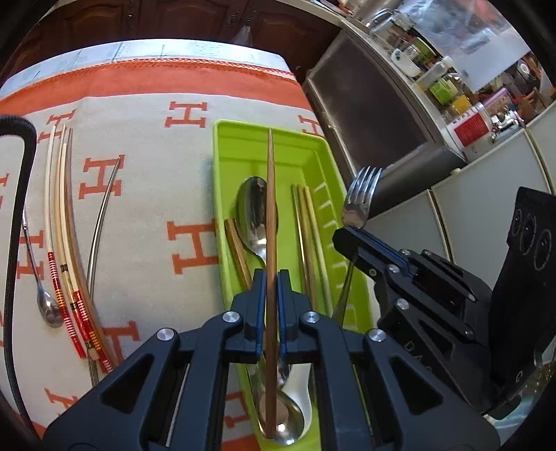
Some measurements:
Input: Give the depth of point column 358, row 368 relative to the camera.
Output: about 0.062 m
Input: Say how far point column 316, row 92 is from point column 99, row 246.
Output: about 0.863 m
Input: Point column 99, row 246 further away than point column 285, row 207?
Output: no
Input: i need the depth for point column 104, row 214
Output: about 0.134 m
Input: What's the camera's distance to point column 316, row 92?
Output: about 0.733 m
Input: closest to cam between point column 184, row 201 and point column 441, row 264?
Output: point column 441, row 264
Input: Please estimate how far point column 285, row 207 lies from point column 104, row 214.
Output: about 0.165 m
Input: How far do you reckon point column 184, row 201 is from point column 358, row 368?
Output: about 0.166 m
